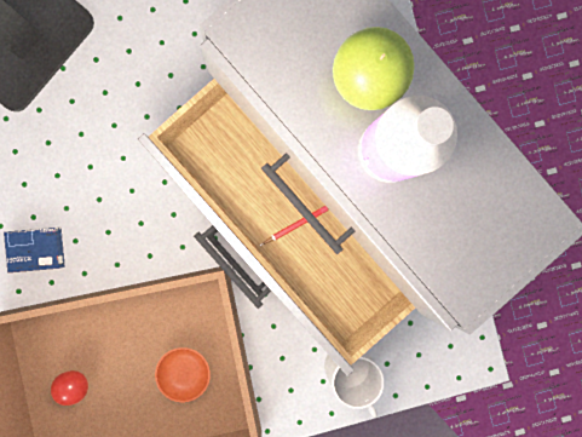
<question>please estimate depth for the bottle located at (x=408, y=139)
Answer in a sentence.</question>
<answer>It's 19 inches away.</answer>
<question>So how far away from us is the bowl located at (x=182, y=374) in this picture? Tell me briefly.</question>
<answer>Approximately 38 inches.</answer>
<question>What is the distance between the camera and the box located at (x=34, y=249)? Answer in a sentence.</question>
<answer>The camera is 37 inches from the box located at (x=34, y=249).</answer>
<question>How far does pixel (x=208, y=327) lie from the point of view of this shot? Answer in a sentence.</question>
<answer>It's 38 inches away.</answer>
